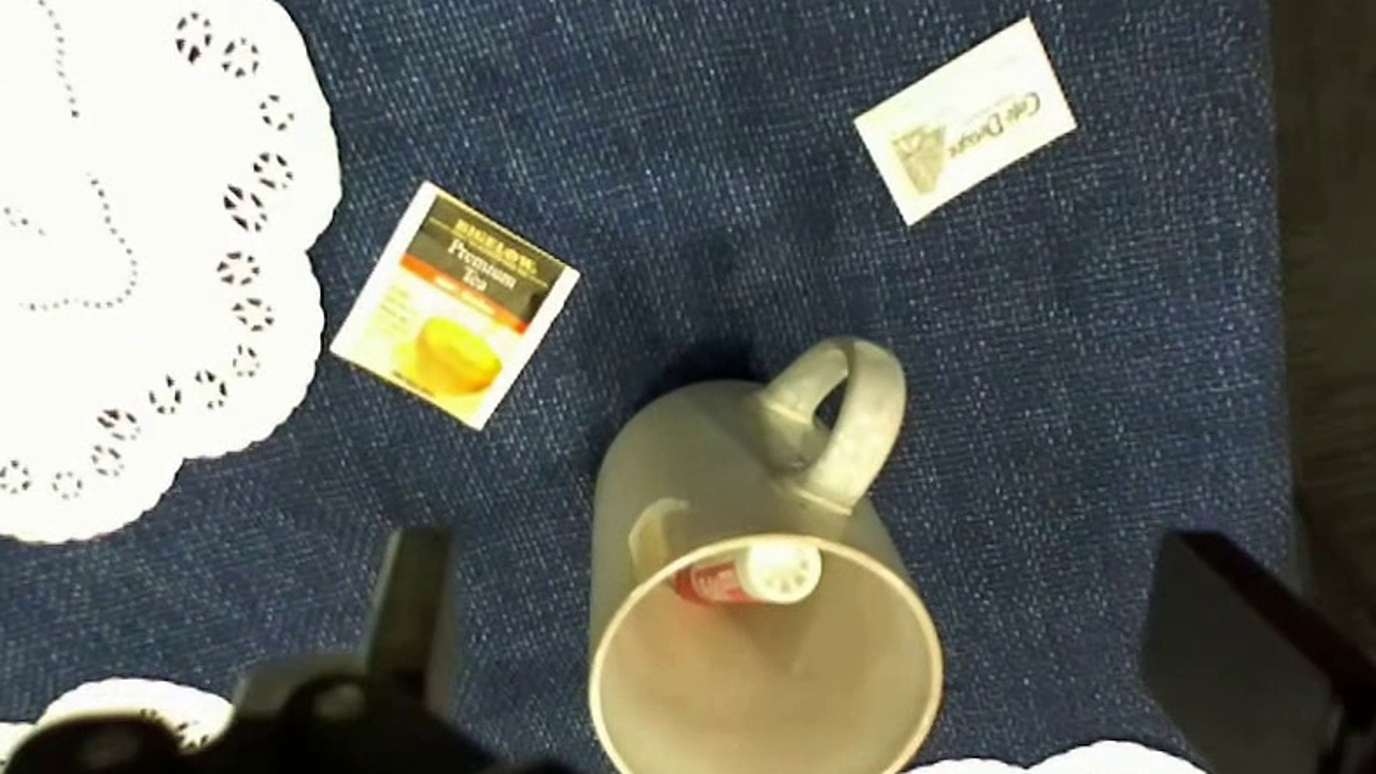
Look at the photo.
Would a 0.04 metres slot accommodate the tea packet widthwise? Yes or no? No.
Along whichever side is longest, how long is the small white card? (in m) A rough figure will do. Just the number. 0.06
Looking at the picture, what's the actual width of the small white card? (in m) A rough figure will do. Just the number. 0.04
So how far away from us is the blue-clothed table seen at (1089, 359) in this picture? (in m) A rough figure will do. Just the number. 0.42
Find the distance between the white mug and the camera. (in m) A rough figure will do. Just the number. 0.36
